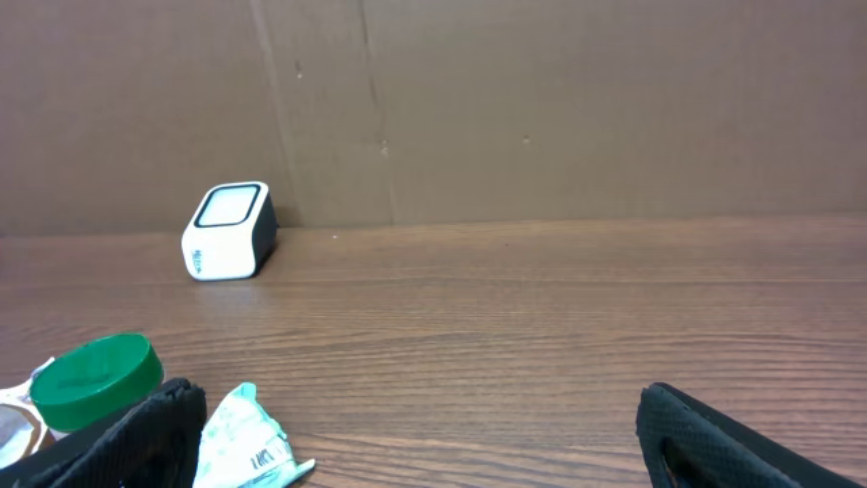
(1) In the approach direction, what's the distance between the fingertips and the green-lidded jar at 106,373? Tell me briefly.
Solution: Around 141 mm forward.
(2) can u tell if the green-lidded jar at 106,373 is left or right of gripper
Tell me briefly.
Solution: Hmm, left.
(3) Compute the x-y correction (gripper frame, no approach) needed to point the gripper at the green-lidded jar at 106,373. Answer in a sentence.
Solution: Go 204 mm left and 118 mm down.
